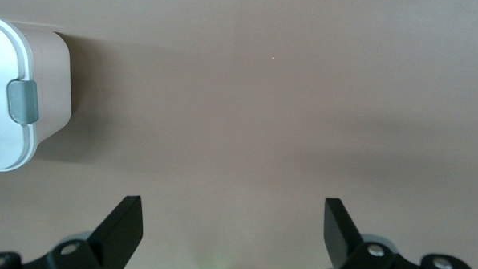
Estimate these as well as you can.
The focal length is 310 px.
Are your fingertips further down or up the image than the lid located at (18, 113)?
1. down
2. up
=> 1.
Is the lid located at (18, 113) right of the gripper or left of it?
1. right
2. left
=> 2.
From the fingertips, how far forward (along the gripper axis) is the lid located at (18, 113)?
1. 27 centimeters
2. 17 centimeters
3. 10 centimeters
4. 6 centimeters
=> 1.
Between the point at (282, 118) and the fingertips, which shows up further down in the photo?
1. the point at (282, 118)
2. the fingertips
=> 2.
